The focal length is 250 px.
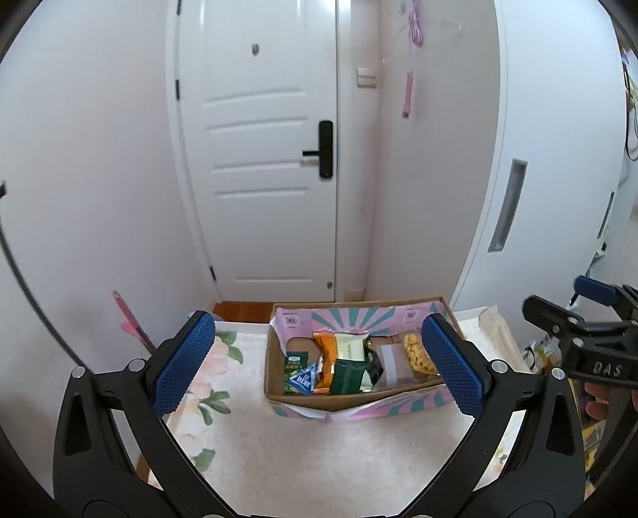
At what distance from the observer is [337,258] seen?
1376 millimetres

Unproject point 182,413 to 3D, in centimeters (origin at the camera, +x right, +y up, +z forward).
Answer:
(-24.2, -30.1, 30.4)

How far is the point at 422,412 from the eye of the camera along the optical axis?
318 millimetres

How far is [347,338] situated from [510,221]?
397 mm

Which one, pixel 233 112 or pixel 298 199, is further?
pixel 298 199

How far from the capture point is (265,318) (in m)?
1.435

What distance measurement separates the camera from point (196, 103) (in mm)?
906

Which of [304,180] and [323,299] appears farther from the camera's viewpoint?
[323,299]

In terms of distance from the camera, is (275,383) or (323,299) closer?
(275,383)

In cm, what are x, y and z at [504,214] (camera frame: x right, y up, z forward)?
(35.8, 5.4, 37.7)

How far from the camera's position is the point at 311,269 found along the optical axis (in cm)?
141.4

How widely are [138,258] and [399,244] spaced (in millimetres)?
1026

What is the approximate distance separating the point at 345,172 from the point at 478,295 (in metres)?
0.823

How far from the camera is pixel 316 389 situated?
0.354m

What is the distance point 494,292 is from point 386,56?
92.1 centimetres

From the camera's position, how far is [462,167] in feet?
1.375

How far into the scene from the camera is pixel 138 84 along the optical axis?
0.635 m
